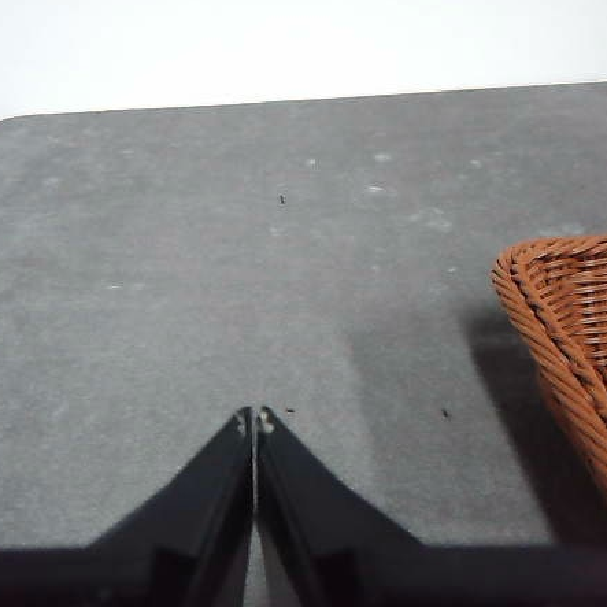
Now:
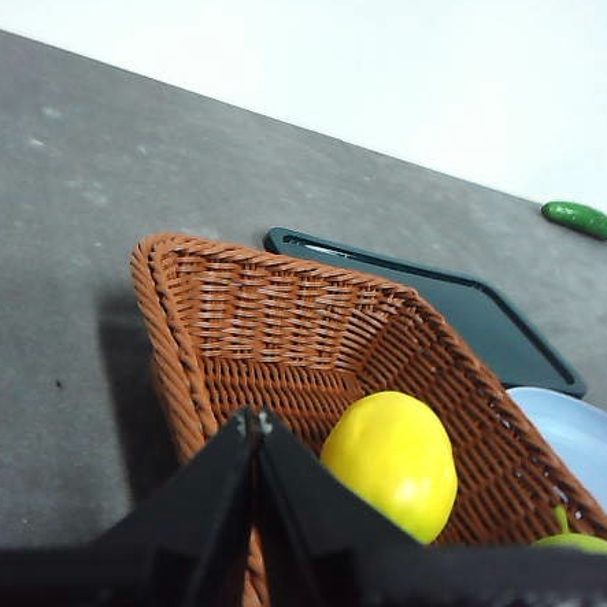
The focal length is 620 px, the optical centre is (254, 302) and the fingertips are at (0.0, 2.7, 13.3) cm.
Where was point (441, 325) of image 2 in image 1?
out of view
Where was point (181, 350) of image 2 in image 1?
[573, 362]
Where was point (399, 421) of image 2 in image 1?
out of view
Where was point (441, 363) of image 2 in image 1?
out of view
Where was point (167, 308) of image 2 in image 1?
[545, 321]
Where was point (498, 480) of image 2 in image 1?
out of view
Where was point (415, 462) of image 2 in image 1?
out of view
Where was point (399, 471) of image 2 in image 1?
out of view
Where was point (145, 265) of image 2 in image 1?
[509, 279]
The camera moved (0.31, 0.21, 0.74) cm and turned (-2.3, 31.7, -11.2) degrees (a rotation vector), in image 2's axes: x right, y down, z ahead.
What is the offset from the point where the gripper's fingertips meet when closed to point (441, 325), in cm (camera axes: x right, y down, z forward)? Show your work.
Match in image 1: out of view, so can't triangulate
Depth ≈ 36.6 cm
Right of the camera = (x − centre x) × depth ÷ focal length = (441 − 254) × 36.6 ÷ 620 = 11.0 cm
Down from the camera = (y − centre y) × depth ÷ focal length = (325 − 302) × 36.6 ÷ 620 = 1.4 cm
Offset = (right, down, depth) − fingertips = (11.0, 1.4, 36.6) − (0.0, 2.7, 13.3) = (11.0, -1.3, 23.3) cm
Between the fingers? no
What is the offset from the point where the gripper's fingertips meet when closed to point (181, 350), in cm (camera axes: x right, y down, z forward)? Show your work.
Match in image 1: (573, 362)
Lens distortion: small, but the point shifts too little to triangulate reliably
Depth ≈ 23.9 cm
Right of the camera = (x − centre x) × depth ÷ focal length = (181 − 254) × 23.9 ÷ 620 = -2.8 cm
Down from the camera = (y − centre y) × depth ÷ focal length = (350 − 302) × 23.9 ÷ 620 = 1.9 cm
Offset = (right, down, depth) − fingertips = (-2.8, 1.9, 23.9) − (0.0, 2.7, 13.3) = (-2.8, -0.8, 10.6) cm
Between the fingers? no
